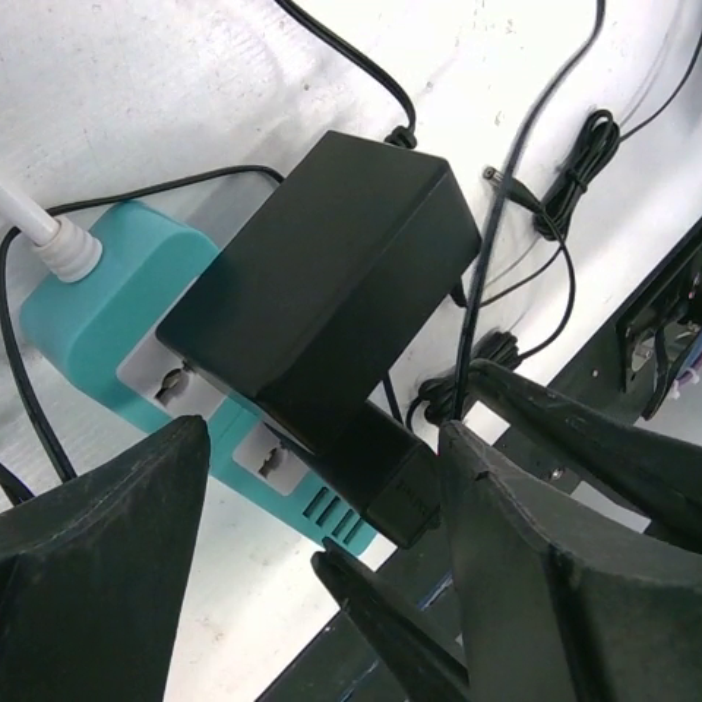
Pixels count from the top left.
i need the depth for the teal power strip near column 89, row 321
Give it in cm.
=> 14.7 cm
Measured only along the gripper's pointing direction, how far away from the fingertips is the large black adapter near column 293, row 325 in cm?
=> 1.1 cm
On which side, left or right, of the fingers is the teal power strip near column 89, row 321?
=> Left
